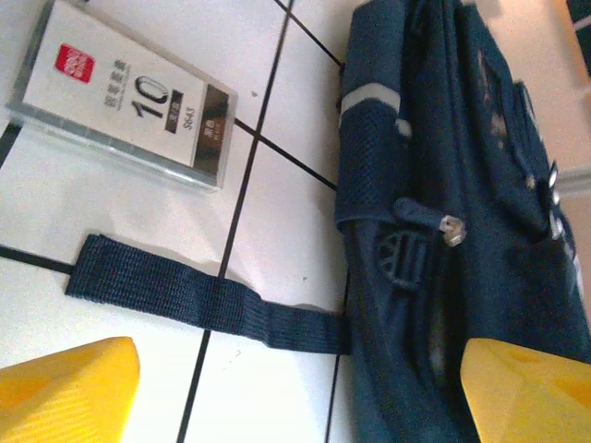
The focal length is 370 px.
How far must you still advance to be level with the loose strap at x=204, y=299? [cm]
about 6.8 cm

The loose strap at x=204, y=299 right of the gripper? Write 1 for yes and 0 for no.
0

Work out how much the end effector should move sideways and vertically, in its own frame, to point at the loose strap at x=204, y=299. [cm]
left by 4.3 cm; down by 3.5 cm

